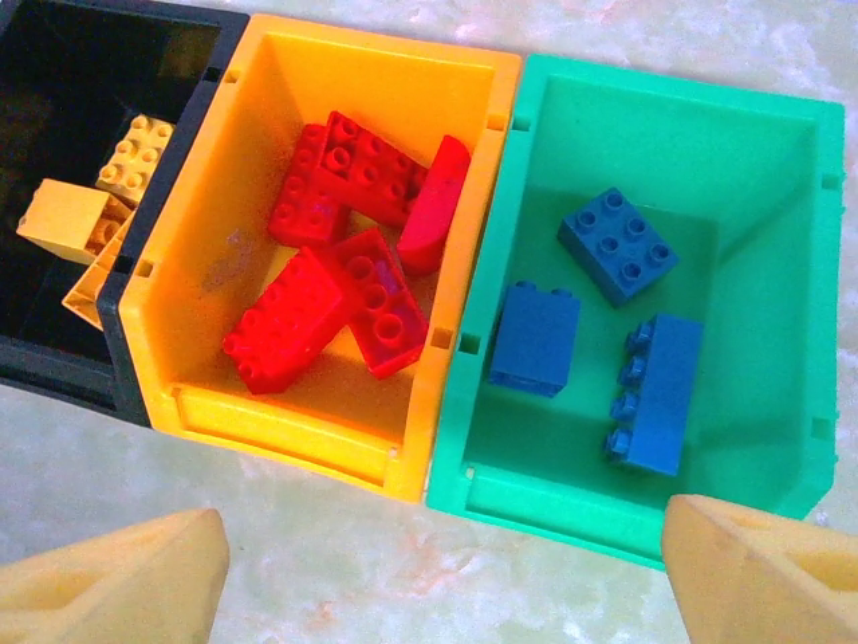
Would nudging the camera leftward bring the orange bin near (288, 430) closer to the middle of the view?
Yes

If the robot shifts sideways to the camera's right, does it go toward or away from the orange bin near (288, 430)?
Away from

